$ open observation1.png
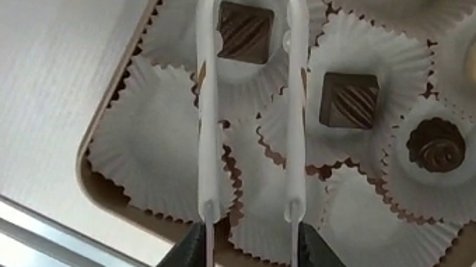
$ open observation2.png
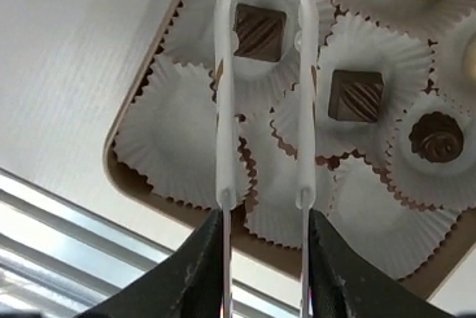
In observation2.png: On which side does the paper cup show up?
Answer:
left
